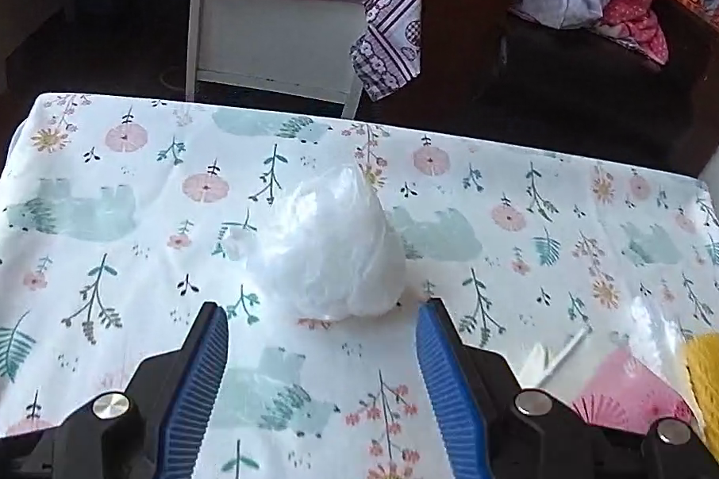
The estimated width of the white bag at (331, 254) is 0.056 m.
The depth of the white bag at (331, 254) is 0.182 m.
